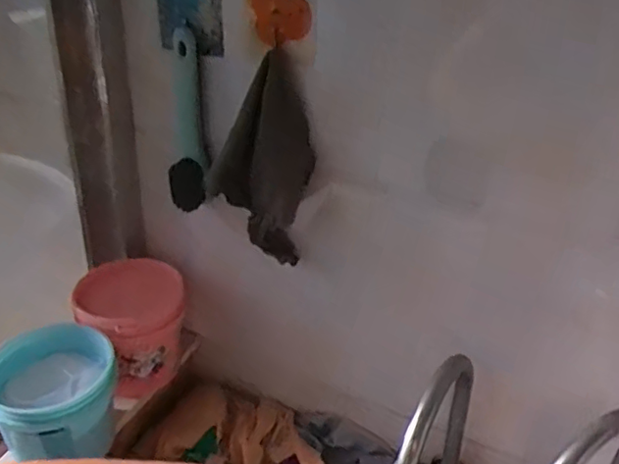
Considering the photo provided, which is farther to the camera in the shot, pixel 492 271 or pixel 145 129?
pixel 145 129

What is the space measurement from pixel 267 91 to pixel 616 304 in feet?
1.28

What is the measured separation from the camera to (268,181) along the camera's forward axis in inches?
22.89

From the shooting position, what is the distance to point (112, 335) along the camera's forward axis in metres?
0.63

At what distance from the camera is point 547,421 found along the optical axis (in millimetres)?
606

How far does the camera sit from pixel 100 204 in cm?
71.6

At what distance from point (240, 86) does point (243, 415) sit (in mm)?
414

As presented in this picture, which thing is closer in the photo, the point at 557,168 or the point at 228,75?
the point at 557,168

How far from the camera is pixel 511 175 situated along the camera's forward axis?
1.730 ft

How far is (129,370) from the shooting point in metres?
0.66

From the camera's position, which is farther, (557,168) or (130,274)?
(130,274)

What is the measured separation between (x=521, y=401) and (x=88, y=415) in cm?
43.9

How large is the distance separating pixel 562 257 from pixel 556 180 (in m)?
0.08

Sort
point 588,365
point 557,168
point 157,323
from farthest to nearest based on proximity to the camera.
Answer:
point 157,323
point 588,365
point 557,168

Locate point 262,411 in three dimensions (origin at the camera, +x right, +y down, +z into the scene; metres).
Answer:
(-0.061, 0.233, 0.762)

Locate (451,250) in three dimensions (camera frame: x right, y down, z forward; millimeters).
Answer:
(141, 18, 577)

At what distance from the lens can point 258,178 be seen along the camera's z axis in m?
0.58

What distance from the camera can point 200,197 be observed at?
66.0 cm

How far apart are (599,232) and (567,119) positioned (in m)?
0.11

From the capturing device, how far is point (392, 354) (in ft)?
2.37

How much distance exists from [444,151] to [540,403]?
0.29 m

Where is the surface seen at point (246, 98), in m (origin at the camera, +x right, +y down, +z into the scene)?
(-0.060, -0.128, 0.563)

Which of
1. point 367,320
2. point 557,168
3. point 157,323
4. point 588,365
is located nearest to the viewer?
point 557,168
